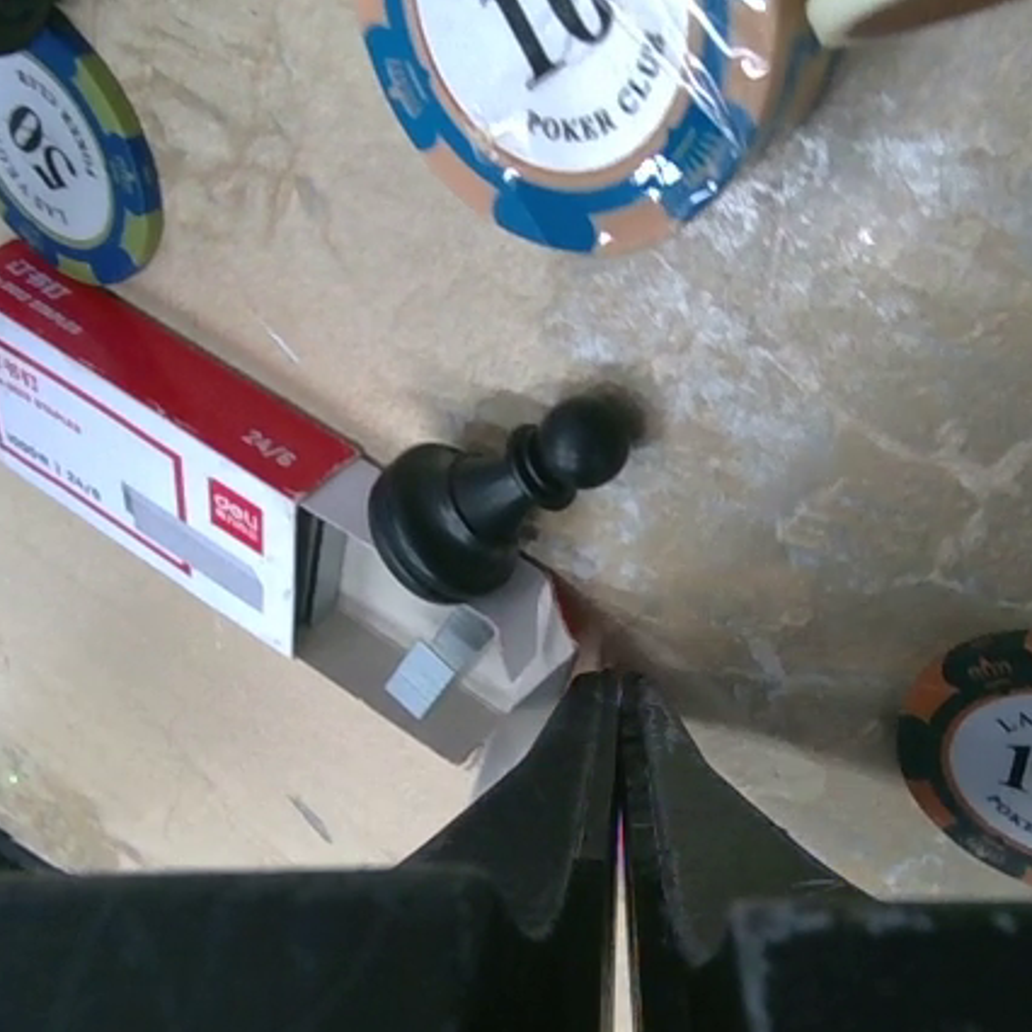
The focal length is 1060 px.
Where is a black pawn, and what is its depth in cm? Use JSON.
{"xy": [456, 500], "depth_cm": 12.6}
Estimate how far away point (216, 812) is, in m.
0.266
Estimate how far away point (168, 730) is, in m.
0.250
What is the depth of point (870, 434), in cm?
10.9
